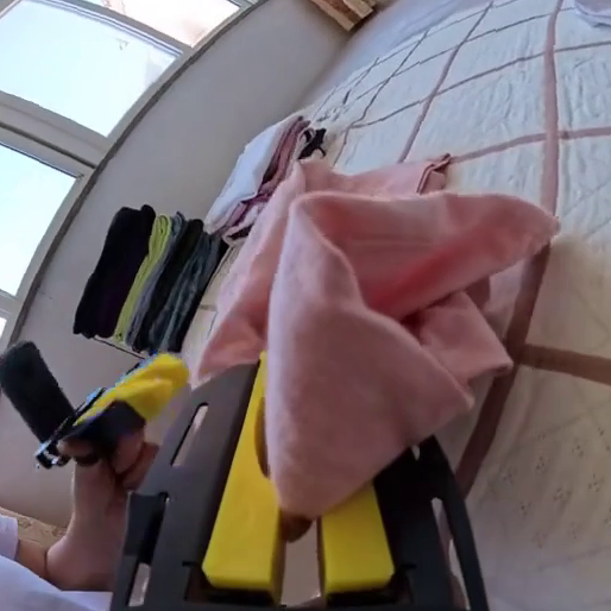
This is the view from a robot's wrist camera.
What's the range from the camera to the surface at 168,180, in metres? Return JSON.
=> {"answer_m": 1.376}
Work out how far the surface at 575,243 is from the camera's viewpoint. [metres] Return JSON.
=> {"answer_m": 0.183}
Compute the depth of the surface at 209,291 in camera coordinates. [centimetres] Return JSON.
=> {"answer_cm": 89.4}
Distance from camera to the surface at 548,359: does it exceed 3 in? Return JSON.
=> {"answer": true}
